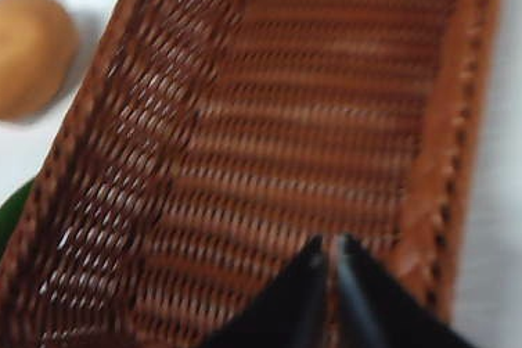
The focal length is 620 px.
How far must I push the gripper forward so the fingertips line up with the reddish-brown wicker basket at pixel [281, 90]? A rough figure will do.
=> 22 centimetres
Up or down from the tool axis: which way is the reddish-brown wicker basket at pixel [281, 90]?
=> down
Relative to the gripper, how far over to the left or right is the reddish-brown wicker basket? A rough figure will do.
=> left by 3 centimetres
